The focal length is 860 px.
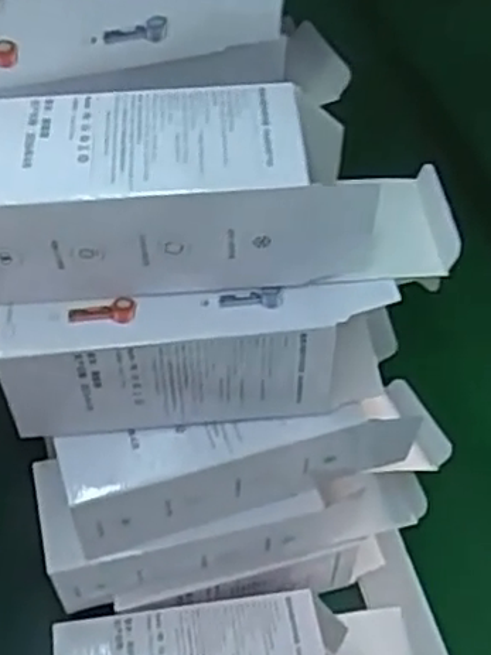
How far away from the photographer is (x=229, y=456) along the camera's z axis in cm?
45.7

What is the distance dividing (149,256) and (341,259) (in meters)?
0.090

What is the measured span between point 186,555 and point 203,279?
0.616ft

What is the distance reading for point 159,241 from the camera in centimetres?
38.6

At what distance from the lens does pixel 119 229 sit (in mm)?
377

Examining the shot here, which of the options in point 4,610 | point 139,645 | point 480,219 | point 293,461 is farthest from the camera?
point 480,219

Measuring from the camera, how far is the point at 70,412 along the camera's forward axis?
17.23 inches

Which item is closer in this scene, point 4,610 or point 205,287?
point 205,287

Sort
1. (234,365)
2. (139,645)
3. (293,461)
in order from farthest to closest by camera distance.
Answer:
(139,645)
(293,461)
(234,365)

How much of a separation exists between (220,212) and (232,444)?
0.141 metres

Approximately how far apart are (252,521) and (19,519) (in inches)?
12.28

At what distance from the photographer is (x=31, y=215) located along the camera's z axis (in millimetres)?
366

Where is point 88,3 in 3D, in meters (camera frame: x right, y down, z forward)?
(-0.070, -0.144, 0.373)

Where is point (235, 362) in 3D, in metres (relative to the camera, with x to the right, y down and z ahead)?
(-0.005, 0.017, 0.422)

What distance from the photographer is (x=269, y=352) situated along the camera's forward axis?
1.380 ft

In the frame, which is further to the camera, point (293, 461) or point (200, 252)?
point (293, 461)

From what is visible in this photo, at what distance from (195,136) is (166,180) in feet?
0.101

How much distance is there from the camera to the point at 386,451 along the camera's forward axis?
0.508m

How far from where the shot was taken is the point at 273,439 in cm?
46.0

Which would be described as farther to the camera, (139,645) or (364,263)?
(139,645)

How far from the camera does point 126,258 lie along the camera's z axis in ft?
1.291

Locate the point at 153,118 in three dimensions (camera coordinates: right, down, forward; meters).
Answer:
(-0.043, -0.097, 0.393)

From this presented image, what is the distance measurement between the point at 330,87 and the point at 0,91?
19.9 cm
